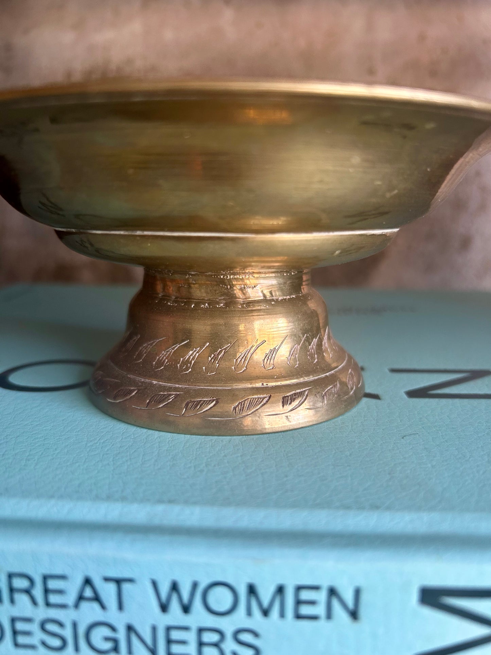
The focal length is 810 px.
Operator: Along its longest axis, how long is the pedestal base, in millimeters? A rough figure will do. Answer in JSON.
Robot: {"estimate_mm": 60}
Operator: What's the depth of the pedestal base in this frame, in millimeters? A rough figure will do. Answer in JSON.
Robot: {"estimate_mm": 191}
